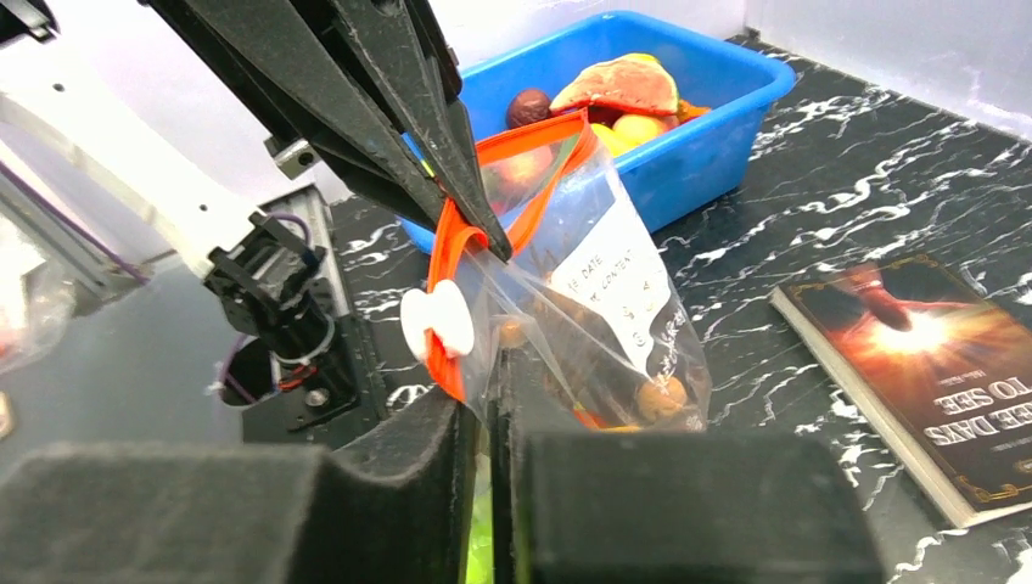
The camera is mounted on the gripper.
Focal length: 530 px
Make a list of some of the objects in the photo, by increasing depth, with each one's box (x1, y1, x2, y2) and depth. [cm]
brown paperback book: [772, 254, 1032, 527]; 37.8 cm
blue plastic bin: [460, 11, 795, 232]; 49.5 cm
yellow lemon: [591, 124, 636, 158]; 57.9 cm
yellow lemon: [612, 114, 668, 146]; 57.9 cm
watermelon slice: [550, 55, 678, 116]; 58.7 cm
dark red fruit: [506, 89, 551, 129]; 63.4 cm

